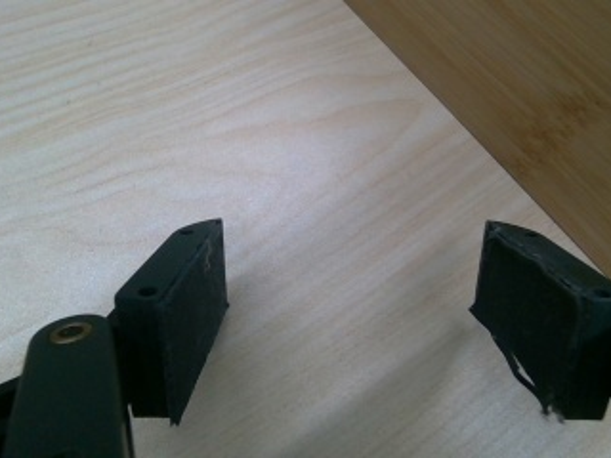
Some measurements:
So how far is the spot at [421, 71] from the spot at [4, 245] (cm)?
13.9cm

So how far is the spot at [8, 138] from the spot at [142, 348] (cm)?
9.9cm

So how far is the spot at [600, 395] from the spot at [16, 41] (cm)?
19.0cm

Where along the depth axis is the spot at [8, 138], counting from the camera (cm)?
12.6cm

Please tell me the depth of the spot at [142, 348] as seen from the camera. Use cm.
6.5cm

